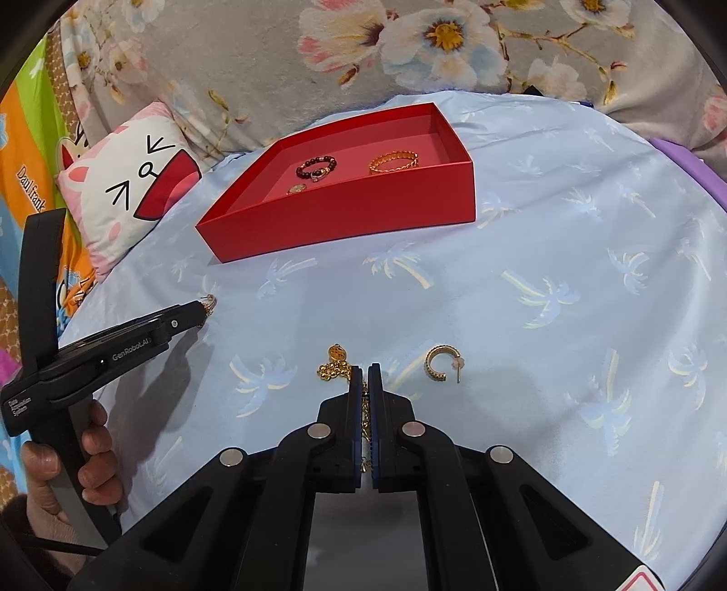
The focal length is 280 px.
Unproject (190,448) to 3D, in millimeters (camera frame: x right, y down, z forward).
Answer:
(-106, 86, 130)

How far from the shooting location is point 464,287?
15.9 centimetres

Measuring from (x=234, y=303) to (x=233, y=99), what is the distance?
1.736 ft

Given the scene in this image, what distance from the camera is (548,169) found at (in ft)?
0.740

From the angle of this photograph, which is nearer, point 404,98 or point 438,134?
point 438,134

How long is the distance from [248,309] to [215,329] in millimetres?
32

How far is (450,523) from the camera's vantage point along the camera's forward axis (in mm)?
44

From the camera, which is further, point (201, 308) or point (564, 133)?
point (564, 133)

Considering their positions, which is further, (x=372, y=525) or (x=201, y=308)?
(x=201, y=308)

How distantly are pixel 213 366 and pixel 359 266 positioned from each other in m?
0.123

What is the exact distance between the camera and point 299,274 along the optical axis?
20.7cm

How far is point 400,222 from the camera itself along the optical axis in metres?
0.204

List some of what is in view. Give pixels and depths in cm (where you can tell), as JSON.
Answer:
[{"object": "gold chain", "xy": [335, 368]}, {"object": "blue cloth", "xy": [545, 254], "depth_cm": 15.7}, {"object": "red tray", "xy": [346, 213], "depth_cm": 20.1}, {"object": "gold hoop earring", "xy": [438, 363]}]

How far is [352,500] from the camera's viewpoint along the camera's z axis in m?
0.099

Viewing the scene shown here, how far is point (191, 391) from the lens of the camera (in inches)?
6.28

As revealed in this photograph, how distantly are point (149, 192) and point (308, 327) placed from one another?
0.557 meters

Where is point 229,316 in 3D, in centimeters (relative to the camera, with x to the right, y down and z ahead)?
(-10.4, 0.8, 19.8)

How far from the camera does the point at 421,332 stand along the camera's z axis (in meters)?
0.147
